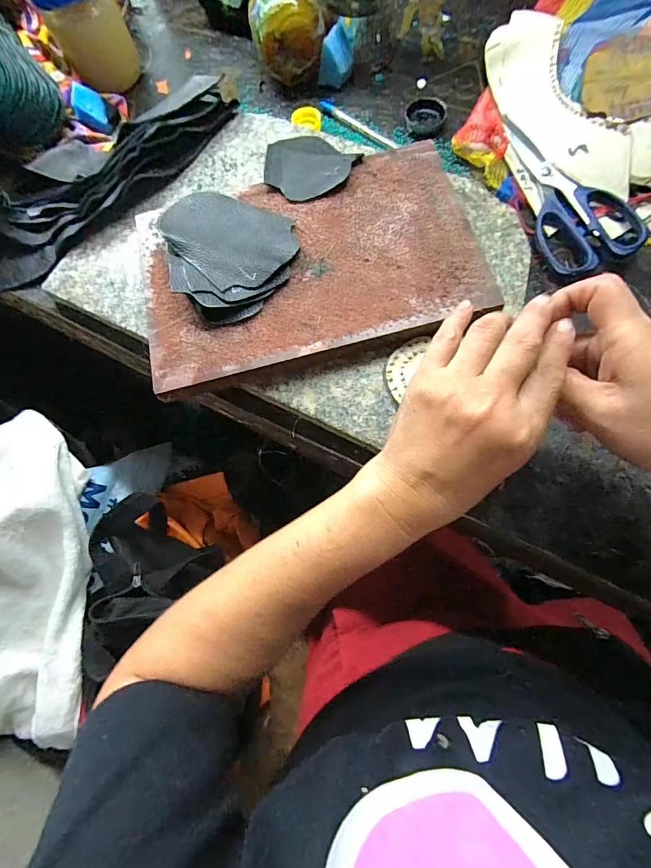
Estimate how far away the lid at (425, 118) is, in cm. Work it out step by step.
Edges: (425, 97), (425, 139)
Real span ≈ 4.4 cm
Span in pixels = 139 − 97 = 42 px
Focal length ≈ 410 px
Depth = focal length × real span / span in pixels = 410 × 4.4 / 42 = 43.0 cm
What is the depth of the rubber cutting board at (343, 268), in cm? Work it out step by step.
Edges: (146, 310), (471, 227)
Real span ≈ 28.4 cm
Span in pixels = √((471 − 146)² + (310 − 227)²) = 335 px
Depth = focal length × real span / span in pixels = 410 × 28.4 / 335 = 34.8 cm
